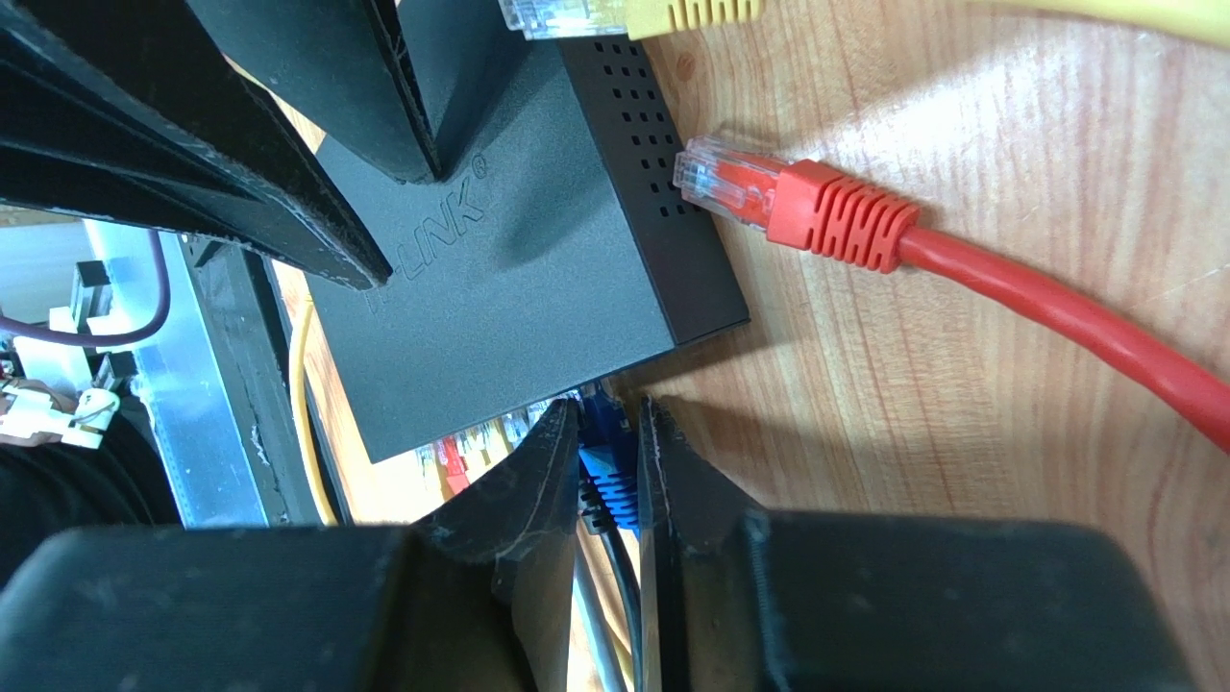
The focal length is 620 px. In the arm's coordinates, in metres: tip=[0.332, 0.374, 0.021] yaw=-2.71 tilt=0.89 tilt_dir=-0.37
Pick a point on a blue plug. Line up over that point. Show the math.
Blue plug: at (612, 483)
Going straight down, the gripper lands at: (604, 415)
Gap right in the image ~ 0.008 m
Gap up in the image ~ -0.014 m
Image right, in the arm's axes = (cos(yaw), sin(yaw)) = (cos(-2.71), sin(-2.71)) = (-0.908, -0.418)
Image up, in the arm's axes = (-sin(yaw), cos(yaw)) = (0.418, -0.908)
Move = gap right * image right + gap up * image up = 0.008 * (-0.908, -0.418) + (-0.014) * (0.418, -0.908) = (-0.013, 0.009) m
New position = tip + move = (0.332, 0.374) + (-0.013, 0.009) = (0.319, 0.383) m
Length of the move = sqrt((-0.013)**2 + 0.009**2) = 0.016 m
Lined up before moving (within 0.02 m)? 0.016 < 0.02, so yes
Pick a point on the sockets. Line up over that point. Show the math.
Sockets: at (453, 457)
Going straight down, the gripper lands at: (604, 415)
Gap right in the image ~ -0.060 m
Gap up in the image ~ -0.030 m
Image right, in the arm's axes = (cos(yaw), sin(yaw)) = (cos(-2.71), sin(-2.71)) = (-0.908, -0.418)
Image up, in the arm's axes = (-sin(yaw), cos(yaw)) = (0.418, -0.908)
Move = gap right * image right + gap up * image up = -0.060 * (-0.908, -0.418) + (-0.030) * (0.418, -0.908) = (0.042, 0.052) m
New position = tip + move = (0.332, 0.374) + (0.042, 0.052) = (0.374, 0.426) m
Length of the move = sqrt(0.042**2 + 0.052**2) = 0.067 m
Lined up before moving (within 0.02 m)? 0.067 >= 0.02, so no
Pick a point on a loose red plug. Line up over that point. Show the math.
Loose red plug: at (736, 187)
Going straight down, the gripper lands at: (604, 415)
Gap right in the image ~ 0.035 m
Gap up in the image ~ 0.053 m
Image right, in the arm's axes = (cos(yaw), sin(yaw)) = (cos(-2.71), sin(-2.71)) = (-0.908, -0.418)
Image up, in the arm's axes = (-sin(yaw), cos(yaw)) = (0.418, -0.908)
Move = gap right * image right + gap up * image up = 0.035 * (-0.908, -0.418) + 0.053 * (0.418, -0.908) = (-0.010, -0.063) m
New position = tip + move = (0.332, 0.374) + (-0.010, -0.063) = (0.322, 0.311) m
Length of the move = sqrt((-0.010)**2 + (-0.063)**2) = 0.064 m
Lined up before moving (within 0.02 m)? 0.064 >= 0.02, so no
